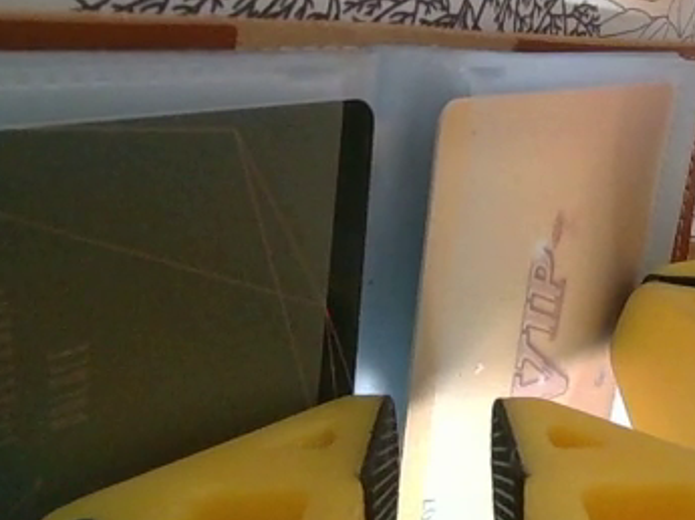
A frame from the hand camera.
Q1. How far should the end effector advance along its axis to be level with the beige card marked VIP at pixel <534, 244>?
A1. ~0.024 m

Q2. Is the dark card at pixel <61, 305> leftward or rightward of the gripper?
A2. left

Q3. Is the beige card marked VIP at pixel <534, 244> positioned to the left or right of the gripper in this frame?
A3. right

